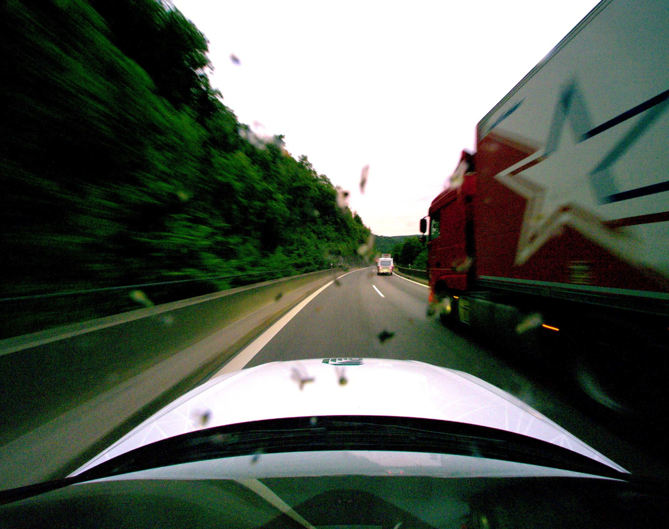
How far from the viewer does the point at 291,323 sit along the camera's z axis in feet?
21.0

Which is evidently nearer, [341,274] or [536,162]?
[536,162]

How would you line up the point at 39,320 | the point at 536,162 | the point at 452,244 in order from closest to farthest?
the point at 536,162 → the point at 452,244 → the point at 39,320

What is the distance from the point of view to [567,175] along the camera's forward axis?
2.66 metres

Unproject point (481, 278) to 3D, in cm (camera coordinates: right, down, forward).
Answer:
(248, 26, 435)

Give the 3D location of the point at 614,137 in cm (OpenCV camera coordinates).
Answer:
(243, -109, 221)

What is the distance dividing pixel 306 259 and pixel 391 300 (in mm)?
21083

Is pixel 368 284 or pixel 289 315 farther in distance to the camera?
pixel 368 284

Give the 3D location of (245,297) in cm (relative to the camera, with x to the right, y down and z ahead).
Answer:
(-251, 92, 668)

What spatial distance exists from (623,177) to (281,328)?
19.4 ft

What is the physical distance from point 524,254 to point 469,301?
173 cm

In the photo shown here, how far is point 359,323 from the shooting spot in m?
6.46

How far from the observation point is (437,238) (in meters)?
6.52

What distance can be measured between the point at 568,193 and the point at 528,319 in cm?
159

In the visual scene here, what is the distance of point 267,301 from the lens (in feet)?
27.7

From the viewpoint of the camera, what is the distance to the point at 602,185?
91.0 inches

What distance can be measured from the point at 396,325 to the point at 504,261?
3.11 meters

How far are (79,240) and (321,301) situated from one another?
32.4ft

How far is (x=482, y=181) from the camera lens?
14.1ft

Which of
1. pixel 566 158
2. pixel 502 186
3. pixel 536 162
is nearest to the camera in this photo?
pixel 566 158

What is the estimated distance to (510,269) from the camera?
3.57m

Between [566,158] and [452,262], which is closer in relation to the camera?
[566,158]

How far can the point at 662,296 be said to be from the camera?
1892mm
